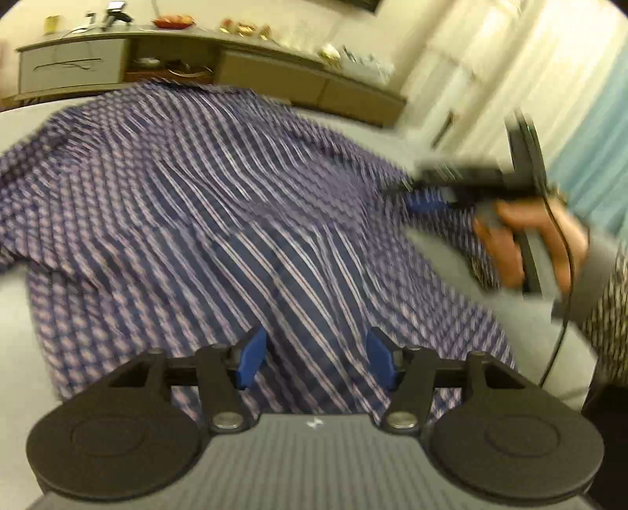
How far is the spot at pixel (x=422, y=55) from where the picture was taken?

The depth is 1489 mm.

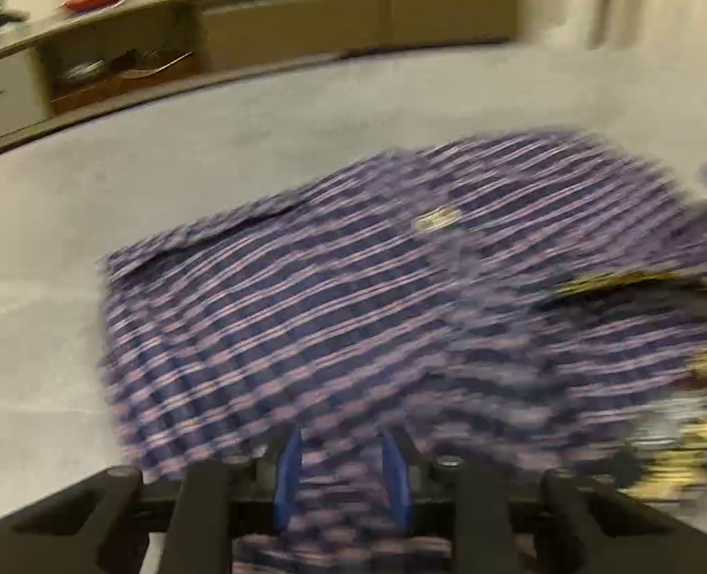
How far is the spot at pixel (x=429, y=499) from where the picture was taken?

The depth is 91 mm.

